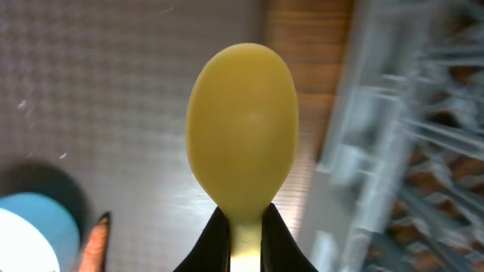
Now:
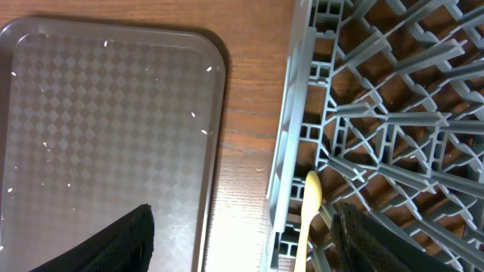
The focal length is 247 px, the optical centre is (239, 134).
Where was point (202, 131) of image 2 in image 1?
hidden
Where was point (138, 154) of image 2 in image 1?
[149, 116]
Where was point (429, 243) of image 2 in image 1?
out of view
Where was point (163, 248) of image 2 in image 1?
[187, 226]
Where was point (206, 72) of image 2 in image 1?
out of view
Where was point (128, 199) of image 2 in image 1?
[140, 171]
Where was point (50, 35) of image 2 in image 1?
out of view
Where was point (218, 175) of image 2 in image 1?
hidden
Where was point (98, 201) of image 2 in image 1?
[102, 174]
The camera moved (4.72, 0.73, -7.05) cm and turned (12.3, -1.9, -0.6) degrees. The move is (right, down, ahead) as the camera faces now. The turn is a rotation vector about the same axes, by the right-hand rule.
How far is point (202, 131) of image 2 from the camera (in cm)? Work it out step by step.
Same point in image 1: hidden, so can't triangulate
Depth by eye ≈ 29.4 cm
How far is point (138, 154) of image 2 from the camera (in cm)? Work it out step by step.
Same point in image 1: (149, 116)
Lens distortion: small
Corrected for the turn = (149, 116) rotated by (-12.3, 1.9, 0.6) degrees = (158, 168)
Disparity in x = 158 - 138 = 20 px
Pixels from centre = 158 - 239 = -81 px
Depth = (focal length · move right - pixels from centre · move ahead) / disparity = (247 · 4.72 - (-81) · (-7.05)) / 20 = (1165.84 - 571.05) / 20 = 594.79 / 20 = 29.7 cm
